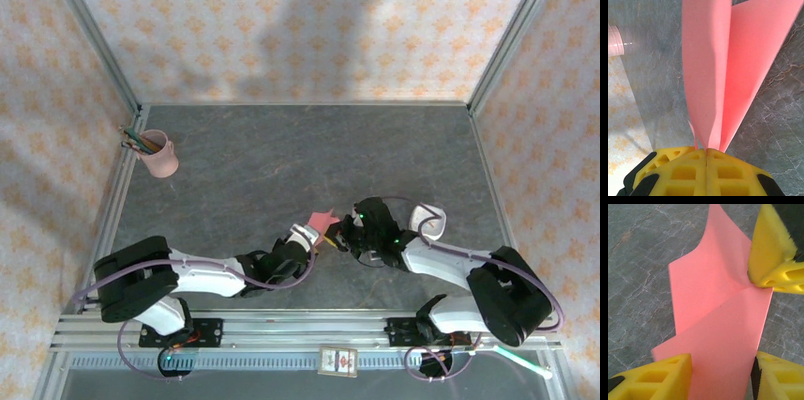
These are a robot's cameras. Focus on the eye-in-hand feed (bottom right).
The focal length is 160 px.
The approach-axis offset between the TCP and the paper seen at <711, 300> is 3.0 inches.
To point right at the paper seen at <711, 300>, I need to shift 0.3 inches to the left and 0.1 inches up.
